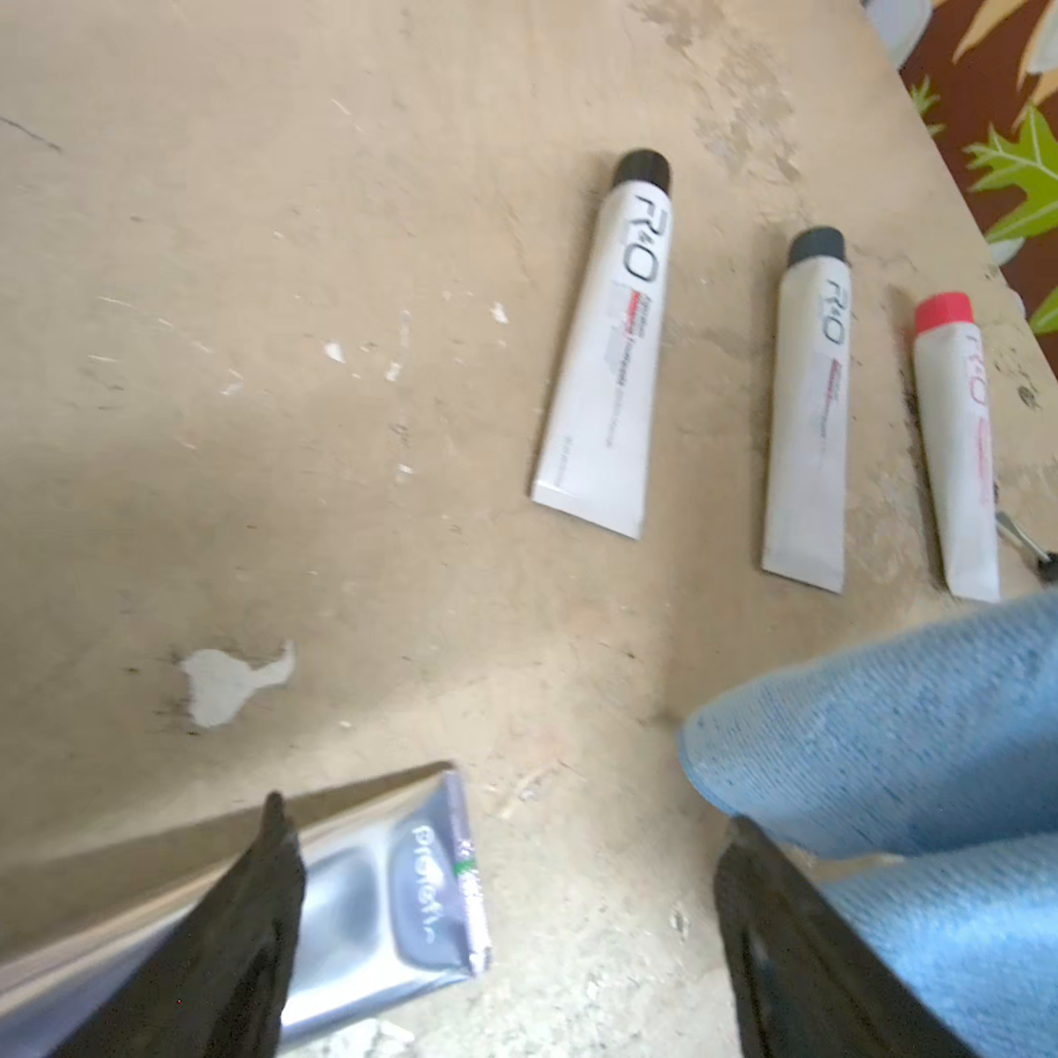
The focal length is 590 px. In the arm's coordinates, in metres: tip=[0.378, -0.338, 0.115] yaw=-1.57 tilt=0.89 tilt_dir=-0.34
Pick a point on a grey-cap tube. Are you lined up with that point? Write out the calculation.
Grey-cap tube: pixel (809, 412)
Going straight down, the gripper lands at: (396, 807)
Offset right in the picture ~ 0.179 m
Offset up in the picture ~ 0.155 m
Picture right, in the arm's axes = (cos(yaw), sin(yaw)) = (cos(-1.57), sin(-1.57)) = (0.001, -1.000)
Picture up, in the arm's axes = (-sin(yaw), cos(yaw)) = (1.000, 0.001)
Move = offset right * picture right + offset up * picture up = 0.179 * (0.001, -1.000) + 0.155 * (1.000, 0.001) = (0.155, -0.179) m
New position = tip + move = (0.378, -0.338) + (0.155, -0.179) = (0.533, -0.517) m
Length of the move = sqrt(0.155**2 + (-0.179)**2) = 0.237 m
Lined up (within 0.02 m)? 0.237 >= 0.02, so no
